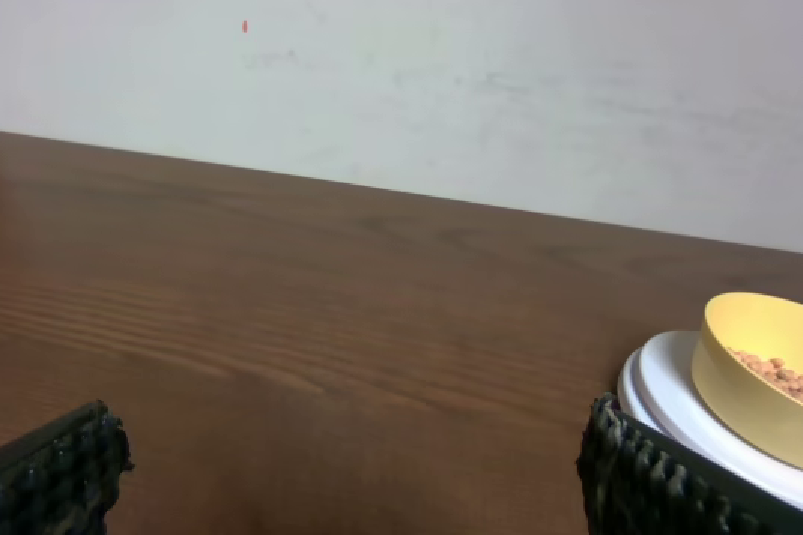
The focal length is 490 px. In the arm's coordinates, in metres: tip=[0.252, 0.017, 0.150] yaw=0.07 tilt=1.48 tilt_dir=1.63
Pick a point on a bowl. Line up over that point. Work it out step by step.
Bowl: at (766, 325)
Where the gripper would land: below the image
Offset right in the image ≈ 0.285 m
Offset up in the image ≈ 0.190 m
Image right, in the arm's axes = (cos(yaw), sin(yaw)) = (cos(0.07), sin(0.07)) = (0.998, 0.070)
Image up, in the arm's axes = (-sin(yaw), cos(yaw)) = (-0.070, 0.998)
Move = offset right × image right + offset up × image up = 0.285 × (0.998, 0.070) + 0.190 × (-0.070, 0.998) = (0.271, 0.210) m
Target = tip + move = (0.252, 0.017) + (0.271, 0.210) = (0.523, 0.227) m
Length of the move = √(0.271² + 0.210²) = 0.343 m
Lined up already (within 0.02 m)? 0.343 ≥ 0.02, so no
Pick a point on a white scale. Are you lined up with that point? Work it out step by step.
White scale: at (656, 374)
Where the gripper would land: below the image
Offset right in the image ≈ 0.208 m
Offset up in the image ≈ 0.165 m
Image right, in the arm's axes = (cos(yaw), sin(yaw)) = (cos(0.07), sin(0.07)) = (0.998, 0.070)
Image up, in the arm's axes = (-sin(yaw), cos(yaw)) = (-0.070, 0.998)
Move = offset right × image right + offset up × image up = 0.208 × (0.998, 0.070) + 0.165 × (-0.070, 0.998) = (0.196, 0.179) m
Target = tip + move = (0.252, 0.017) + (0.196, 0.179) = (0.448, 0.196) m
Length of the move = √(0.196² + 0.179²) = 0.265 m
Lined up (within 0.02 m)? 0.265 ≥ 0.02, so no
